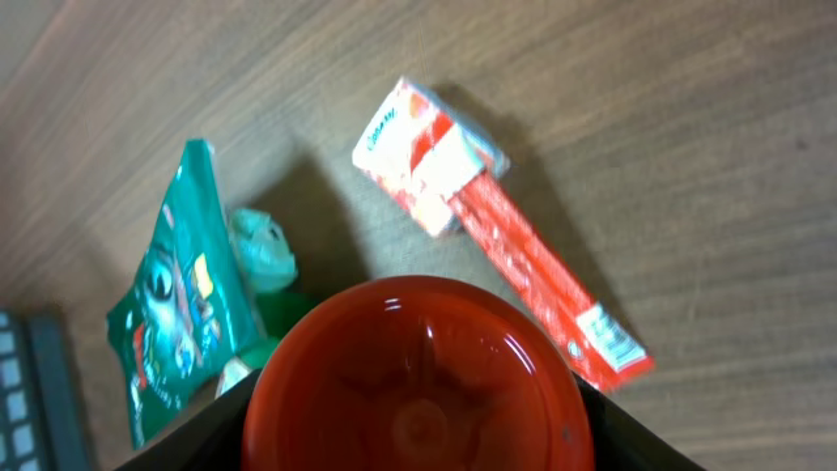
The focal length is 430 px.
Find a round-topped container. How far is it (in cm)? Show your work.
Pixel: (416, 381)
Edge pixels: (262, 373), (569, 373)
Apparent size = 569 - 262 = 307 px
Actual size ≈ 5.3 cm
Distance = focal length · actual size / apparent size = 430 · 5.3 / 307 = 7.4 cm
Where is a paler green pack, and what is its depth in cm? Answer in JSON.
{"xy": [181, 321], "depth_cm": 28.0}
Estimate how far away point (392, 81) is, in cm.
26.2
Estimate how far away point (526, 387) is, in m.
0.074
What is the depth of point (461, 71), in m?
0.240
